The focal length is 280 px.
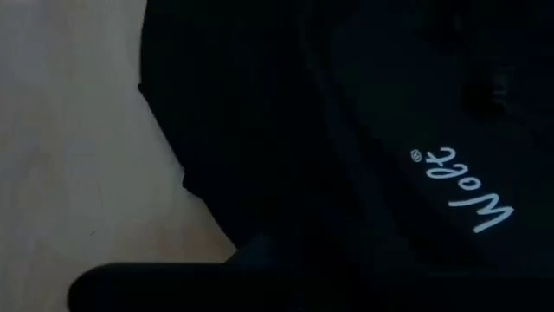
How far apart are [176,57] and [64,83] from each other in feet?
0.223

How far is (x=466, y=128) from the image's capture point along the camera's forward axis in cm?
15.6

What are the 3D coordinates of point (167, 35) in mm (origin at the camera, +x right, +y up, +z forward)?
(-70, 76, 175)

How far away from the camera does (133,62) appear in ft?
0.583

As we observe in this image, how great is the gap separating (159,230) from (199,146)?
54 millimetres

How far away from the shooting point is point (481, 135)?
15.7cm

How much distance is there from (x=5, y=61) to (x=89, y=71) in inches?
1.63

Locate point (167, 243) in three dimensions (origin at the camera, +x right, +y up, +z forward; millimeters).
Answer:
(-65, -50, 163)

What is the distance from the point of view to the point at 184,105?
16.6 centimetres

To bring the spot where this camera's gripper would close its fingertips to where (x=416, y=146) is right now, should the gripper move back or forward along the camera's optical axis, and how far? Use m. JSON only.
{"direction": "forward", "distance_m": 0.037}

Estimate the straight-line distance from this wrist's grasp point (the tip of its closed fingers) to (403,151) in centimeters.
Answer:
6.7

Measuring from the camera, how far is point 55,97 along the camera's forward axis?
0.537ft

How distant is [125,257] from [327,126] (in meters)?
0.132

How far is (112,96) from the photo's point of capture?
6.76 inches

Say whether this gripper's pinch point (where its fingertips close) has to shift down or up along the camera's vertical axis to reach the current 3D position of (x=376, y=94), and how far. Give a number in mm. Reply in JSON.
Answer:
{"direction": "up", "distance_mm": 53}

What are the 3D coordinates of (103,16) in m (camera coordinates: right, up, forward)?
(-0.115, 0.093, 0.183)

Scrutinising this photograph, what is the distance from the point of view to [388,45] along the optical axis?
0.561 feet

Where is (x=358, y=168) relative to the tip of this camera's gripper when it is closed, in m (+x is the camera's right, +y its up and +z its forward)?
(0.028, 0.013, 0.025)

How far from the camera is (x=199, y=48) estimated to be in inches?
6.61

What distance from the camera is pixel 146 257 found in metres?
0.159

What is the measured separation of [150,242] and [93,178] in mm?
49

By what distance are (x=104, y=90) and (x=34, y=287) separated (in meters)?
0.113
